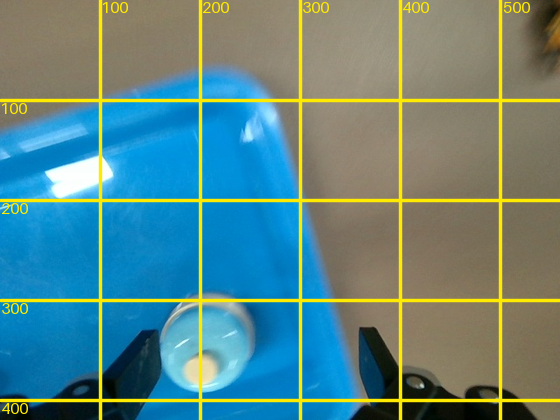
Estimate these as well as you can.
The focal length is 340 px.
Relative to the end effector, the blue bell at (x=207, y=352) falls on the left.
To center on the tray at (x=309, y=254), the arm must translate right.
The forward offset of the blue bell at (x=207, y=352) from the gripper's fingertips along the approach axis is 46 mm.
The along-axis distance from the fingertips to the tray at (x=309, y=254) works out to 53 mm.
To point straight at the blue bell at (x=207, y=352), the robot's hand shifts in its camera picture down.
